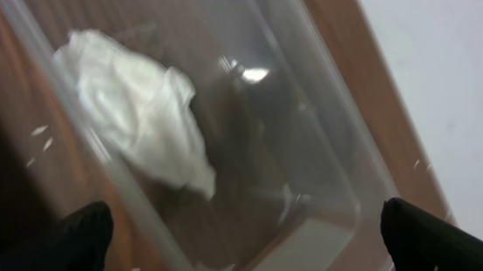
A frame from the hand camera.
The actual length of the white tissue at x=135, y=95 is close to 12.6 cm.
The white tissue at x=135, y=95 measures 6.6 cm across.
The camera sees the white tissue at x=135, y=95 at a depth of 18.8 cm.
